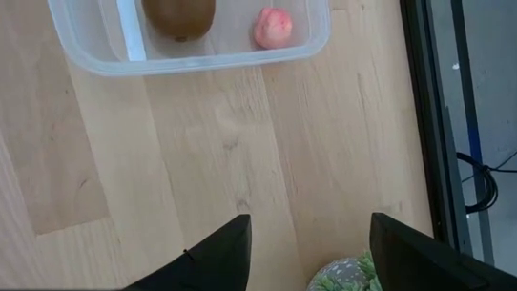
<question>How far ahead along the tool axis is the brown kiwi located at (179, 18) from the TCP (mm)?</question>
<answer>The brown kiwi located at (179, 18) is 125 mm ahead.</answer>
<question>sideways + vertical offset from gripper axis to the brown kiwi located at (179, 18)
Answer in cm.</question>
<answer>The in-plane displacement from the gripper axis to the brown kiwi located at (179, 18) amounts to 7.6 cm to the left and 8.0 cm up.</answer>
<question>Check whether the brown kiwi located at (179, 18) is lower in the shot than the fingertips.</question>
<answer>No.</answer>
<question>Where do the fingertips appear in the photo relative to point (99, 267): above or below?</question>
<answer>In the photo, the fingertips are above point (99, 267).</answer>
